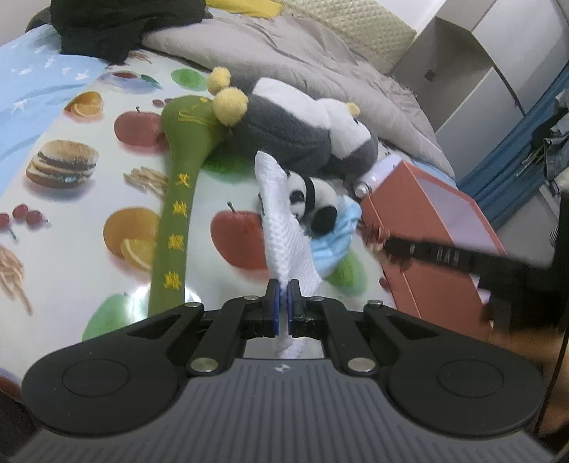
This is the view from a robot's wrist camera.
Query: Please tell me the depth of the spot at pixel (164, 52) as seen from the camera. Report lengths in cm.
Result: 48.4 centimetres.
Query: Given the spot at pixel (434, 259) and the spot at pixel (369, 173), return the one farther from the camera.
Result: The spot at pixel (369, 173).
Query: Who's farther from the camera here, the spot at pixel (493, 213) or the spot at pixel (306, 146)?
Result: The spot at pixel (493, 213).
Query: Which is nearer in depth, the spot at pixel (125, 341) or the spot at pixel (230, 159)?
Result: The spot at pixel (125, 341).
